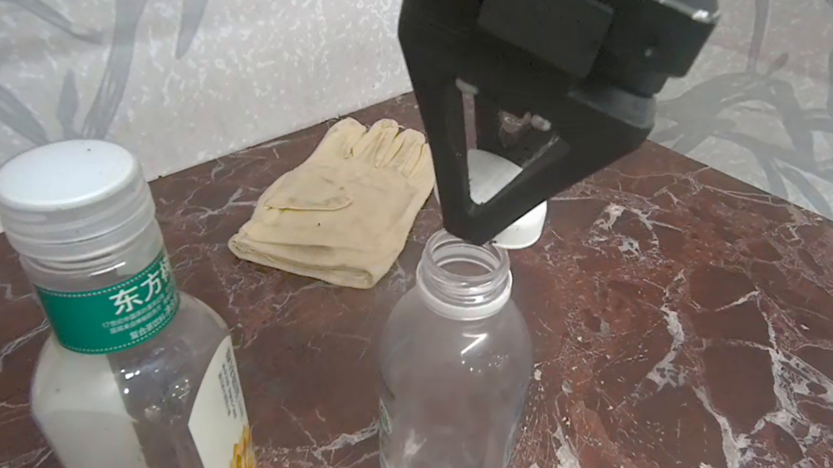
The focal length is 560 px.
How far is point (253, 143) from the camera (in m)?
0.639
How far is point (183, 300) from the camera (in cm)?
22.4
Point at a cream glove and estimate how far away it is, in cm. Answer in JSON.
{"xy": [333, 218], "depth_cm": 50.6}
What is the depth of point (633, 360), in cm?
42.4
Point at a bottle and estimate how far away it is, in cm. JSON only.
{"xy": [139, 411], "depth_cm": 20.4}
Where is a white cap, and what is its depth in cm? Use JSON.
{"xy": [73, 201], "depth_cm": 16.6}
